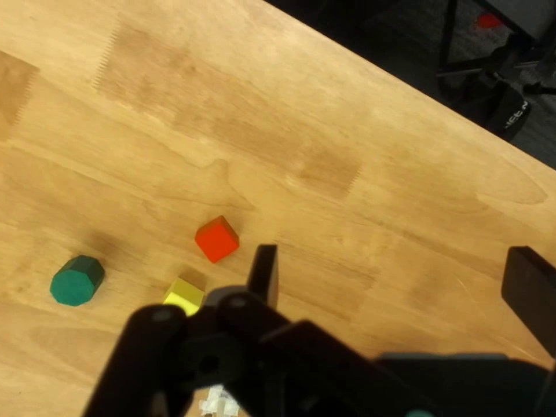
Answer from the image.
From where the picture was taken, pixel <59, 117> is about 415 mm away.
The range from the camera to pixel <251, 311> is 111 mm.
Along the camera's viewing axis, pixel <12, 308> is 459 mm out.
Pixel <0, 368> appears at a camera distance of 476 mm.
